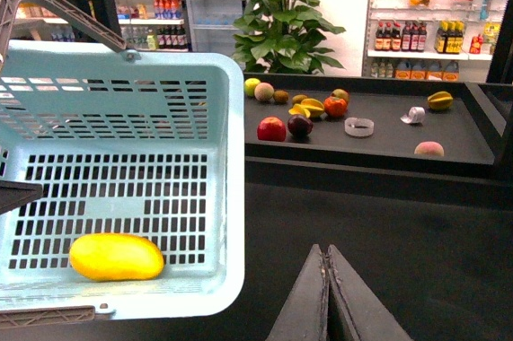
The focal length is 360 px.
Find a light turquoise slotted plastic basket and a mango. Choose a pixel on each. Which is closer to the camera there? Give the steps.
Light turquoise slotted plastic basket: at (132, 144), depth ≈ 54.2 cm
Mango: at (101, 257), depth ≈ 43.4 cm
Compare the depths: 43.4 < 54.2
Closer: mango
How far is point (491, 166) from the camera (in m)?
0.85
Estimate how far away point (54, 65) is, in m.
0.38
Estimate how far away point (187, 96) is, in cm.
43.7
